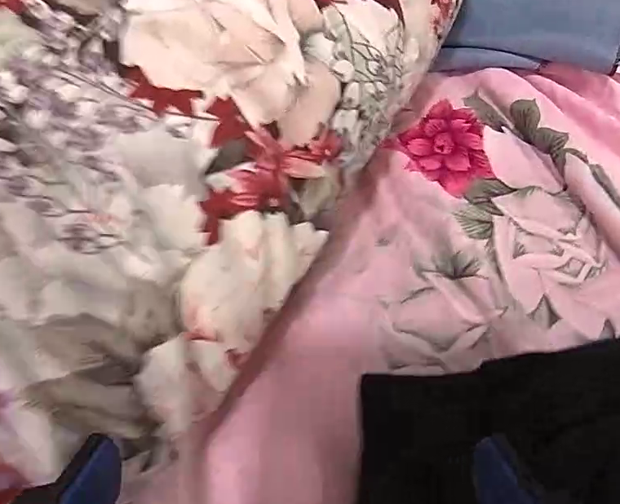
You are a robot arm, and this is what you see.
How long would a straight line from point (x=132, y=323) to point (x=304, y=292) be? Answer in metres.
0.104 metres.

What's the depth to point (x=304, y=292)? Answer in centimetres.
21.5 centimetres.

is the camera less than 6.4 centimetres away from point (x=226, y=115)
No.

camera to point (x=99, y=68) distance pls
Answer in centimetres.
12.8 centimetres.

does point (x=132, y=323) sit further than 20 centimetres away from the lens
No.

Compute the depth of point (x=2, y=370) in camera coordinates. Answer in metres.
0.094 metres.

